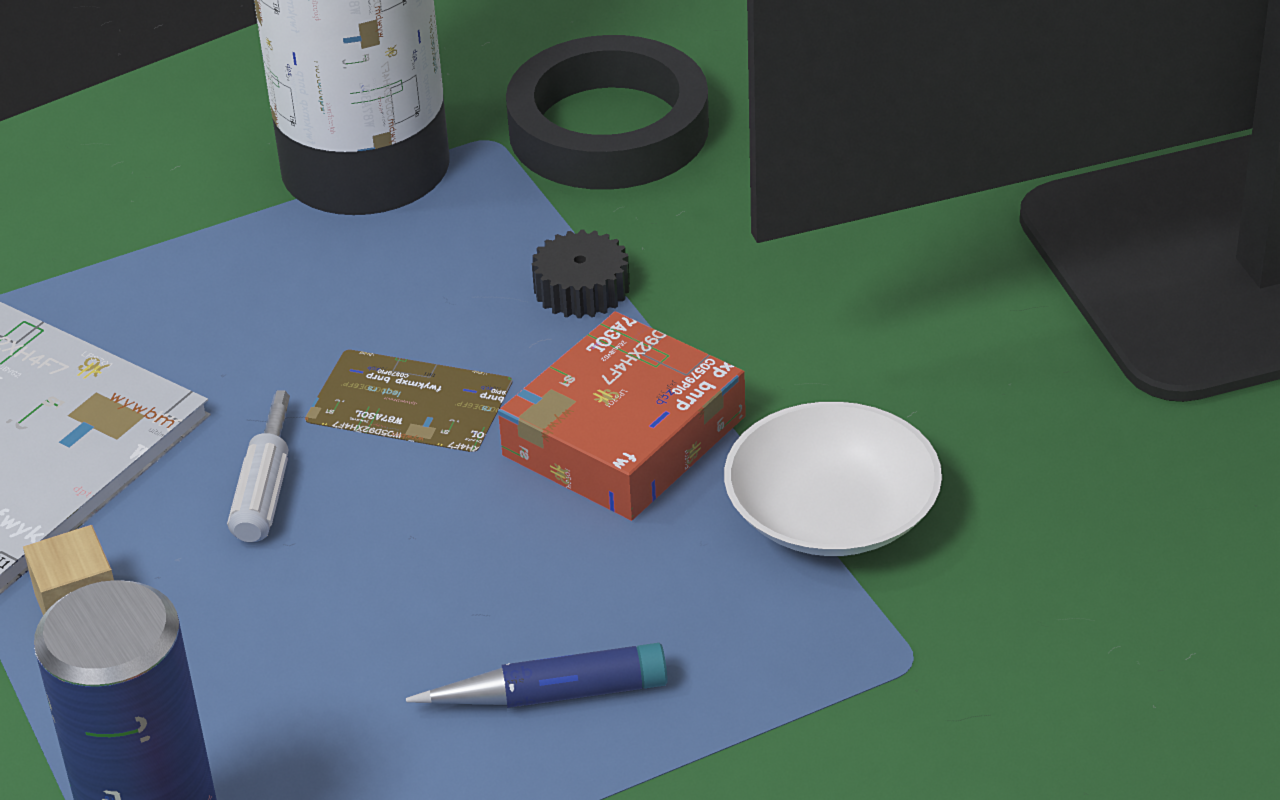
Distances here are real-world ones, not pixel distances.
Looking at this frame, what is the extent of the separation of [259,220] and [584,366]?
232mm

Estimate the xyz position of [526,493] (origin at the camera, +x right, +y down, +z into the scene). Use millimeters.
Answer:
(-51, 42, 1275)

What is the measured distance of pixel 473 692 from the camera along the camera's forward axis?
3.828 ft

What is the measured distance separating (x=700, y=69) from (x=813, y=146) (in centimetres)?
25.0

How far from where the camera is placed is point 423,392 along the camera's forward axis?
132.9cm

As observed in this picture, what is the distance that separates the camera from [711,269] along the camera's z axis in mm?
1392

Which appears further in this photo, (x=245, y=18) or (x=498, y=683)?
(x=245, y=18)

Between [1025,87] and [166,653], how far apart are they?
0.475 metres

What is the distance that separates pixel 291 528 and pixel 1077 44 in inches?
16.19

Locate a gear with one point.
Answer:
[580,273]

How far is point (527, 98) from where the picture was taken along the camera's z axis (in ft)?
4.811

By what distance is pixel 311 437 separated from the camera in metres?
1.309

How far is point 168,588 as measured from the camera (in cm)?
123.8

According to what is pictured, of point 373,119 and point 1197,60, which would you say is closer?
point 1197,60

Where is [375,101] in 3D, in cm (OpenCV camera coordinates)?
(-13.0, -14.7, 139.2)

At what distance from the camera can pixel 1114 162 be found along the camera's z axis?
144.5 cm

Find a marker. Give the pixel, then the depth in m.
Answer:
(557, 678), 1.167 m

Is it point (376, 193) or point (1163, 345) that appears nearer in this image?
point (1163, 345)

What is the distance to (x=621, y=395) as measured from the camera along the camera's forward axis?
1.278m
